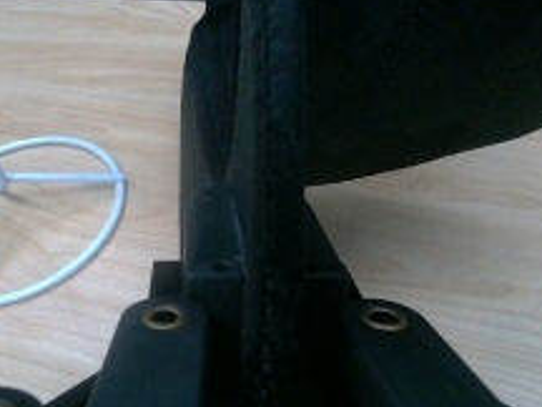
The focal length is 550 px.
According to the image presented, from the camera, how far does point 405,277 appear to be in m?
0.266

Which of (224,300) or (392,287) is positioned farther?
(392,287)

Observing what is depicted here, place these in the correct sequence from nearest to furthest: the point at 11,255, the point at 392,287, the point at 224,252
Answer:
the point at 224,252 → the point at 392,287 → the point at 11,255

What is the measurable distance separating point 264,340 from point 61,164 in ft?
1.003

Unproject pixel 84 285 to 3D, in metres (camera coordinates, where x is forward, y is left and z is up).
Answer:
(0.269, 0.096, -0.042)

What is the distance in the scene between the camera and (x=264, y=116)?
0.062 metres

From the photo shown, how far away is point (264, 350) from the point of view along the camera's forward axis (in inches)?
2.71

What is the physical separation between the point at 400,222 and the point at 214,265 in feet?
0.724

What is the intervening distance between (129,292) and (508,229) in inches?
7.37

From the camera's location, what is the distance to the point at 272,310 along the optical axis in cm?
6.8

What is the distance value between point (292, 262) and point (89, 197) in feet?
0.893

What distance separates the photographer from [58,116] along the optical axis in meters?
0.378

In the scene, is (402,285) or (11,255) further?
(11,255)

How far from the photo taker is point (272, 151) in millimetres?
63

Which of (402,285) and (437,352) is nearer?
(437,352)

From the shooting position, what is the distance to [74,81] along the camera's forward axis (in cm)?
41.2

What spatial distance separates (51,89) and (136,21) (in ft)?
0.364

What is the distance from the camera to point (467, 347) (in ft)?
0.786

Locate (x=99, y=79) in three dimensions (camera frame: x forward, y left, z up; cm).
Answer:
(41.1, 13.4, 9.7)

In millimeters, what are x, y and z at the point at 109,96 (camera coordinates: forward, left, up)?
(392, 120, 79)

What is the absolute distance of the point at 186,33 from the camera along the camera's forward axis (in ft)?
1.475

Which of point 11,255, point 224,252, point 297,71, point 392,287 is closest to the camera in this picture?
point 297,71
